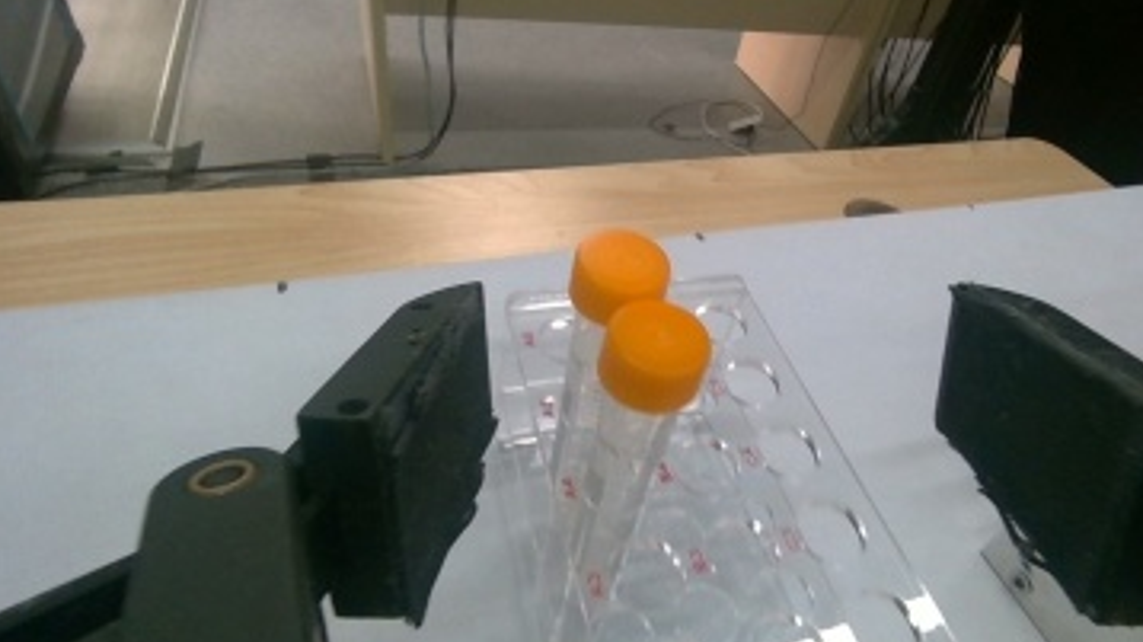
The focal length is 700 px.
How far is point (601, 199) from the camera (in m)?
0.412
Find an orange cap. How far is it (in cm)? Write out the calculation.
Position in the image: (656, 343)
Opposite edges: (637, 406), (671, 306)
Size in pixels = sqrt((671 - 637)^2 + (406 - 306)^2) = 106 px
Actual size ≈ 2.1 cm
Distance = focal length * actual size / size in pixels = 700 * 2.1 / 106 = 13.9 cm
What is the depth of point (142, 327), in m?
0.260
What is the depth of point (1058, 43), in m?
1.254
